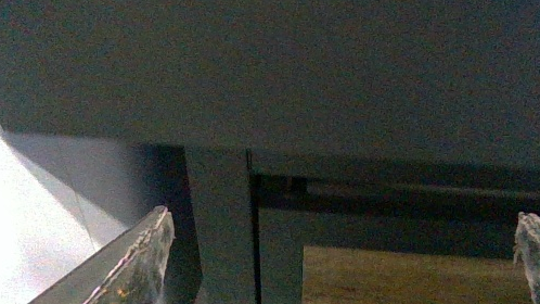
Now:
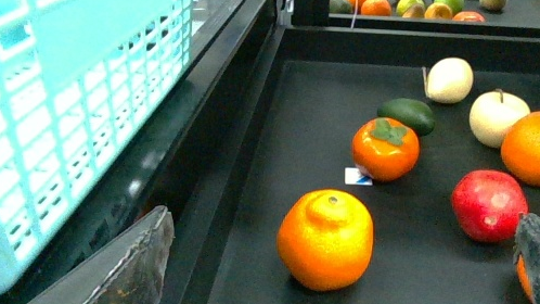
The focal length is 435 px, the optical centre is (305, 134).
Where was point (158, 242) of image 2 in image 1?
on the gripper
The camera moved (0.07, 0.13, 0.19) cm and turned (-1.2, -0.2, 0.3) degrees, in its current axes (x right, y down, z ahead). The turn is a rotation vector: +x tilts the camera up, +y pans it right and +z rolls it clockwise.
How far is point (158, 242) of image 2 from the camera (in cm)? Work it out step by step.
Match in image 1: it moves with the camera, so can't triangulate
Depth by eye: about 9.3 cm
